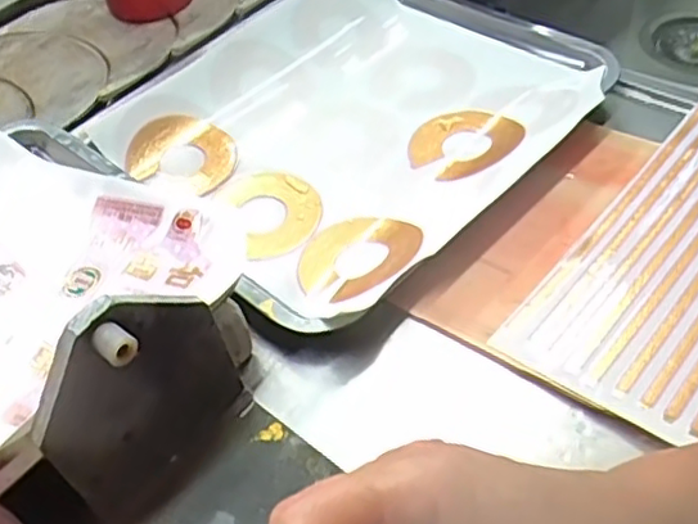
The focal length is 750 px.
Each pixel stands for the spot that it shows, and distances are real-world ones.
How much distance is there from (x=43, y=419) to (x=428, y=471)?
0.200 metres

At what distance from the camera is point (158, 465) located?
395 millimetres

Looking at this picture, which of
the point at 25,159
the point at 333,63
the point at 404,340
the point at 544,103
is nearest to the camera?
the point at 404,340

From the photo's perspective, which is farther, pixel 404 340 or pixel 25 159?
pixel 25 159

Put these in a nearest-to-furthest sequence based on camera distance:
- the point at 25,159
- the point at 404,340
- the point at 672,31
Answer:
the point at 404,340, the point at 25,159, the point at 672,31

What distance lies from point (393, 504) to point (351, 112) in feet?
1.475

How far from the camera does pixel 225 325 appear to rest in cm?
43.0

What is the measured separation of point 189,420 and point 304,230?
6.39 inches

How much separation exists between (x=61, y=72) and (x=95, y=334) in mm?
405

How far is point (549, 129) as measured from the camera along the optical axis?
543mm

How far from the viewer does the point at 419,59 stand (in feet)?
2.121

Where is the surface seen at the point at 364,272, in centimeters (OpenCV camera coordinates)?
(1.0, 0.7, 47.7)

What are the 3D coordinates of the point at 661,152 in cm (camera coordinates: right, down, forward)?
(21.6, -7.6, 52.4)

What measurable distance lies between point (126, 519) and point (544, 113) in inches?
15.68

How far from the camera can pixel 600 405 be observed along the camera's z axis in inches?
16.05

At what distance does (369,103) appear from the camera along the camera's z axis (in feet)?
2.026

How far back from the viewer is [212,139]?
59.7 centimetres

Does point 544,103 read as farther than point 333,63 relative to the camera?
No

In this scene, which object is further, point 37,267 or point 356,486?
point 37,267

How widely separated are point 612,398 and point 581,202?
0.506 ft

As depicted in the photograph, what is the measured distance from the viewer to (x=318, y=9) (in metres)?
0.677

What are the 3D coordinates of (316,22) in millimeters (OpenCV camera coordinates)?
(-29, -218, 675)

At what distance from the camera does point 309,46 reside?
674 millimetres
